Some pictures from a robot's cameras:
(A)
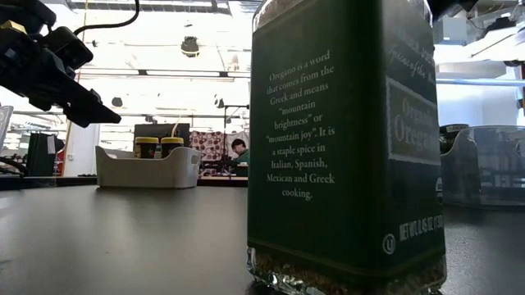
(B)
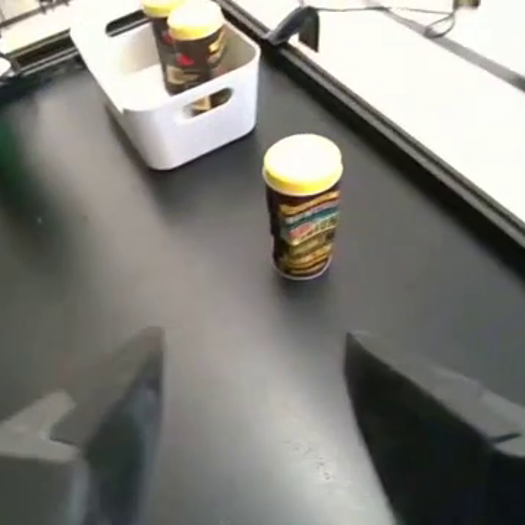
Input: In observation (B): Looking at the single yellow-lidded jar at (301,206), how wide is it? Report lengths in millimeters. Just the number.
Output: 50
